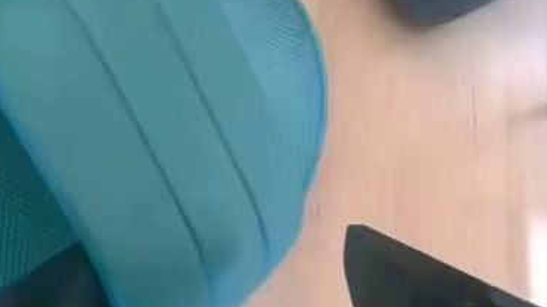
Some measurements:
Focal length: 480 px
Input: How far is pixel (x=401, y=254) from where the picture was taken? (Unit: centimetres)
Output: 8.9 cm
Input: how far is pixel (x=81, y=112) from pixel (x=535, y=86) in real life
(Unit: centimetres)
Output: 29.9 cm
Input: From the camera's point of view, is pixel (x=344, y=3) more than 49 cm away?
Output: no
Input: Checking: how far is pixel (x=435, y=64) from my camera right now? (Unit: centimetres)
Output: 26.0 cm
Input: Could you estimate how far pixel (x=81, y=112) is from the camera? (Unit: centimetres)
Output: 8.5 cm
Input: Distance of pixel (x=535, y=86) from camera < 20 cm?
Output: no
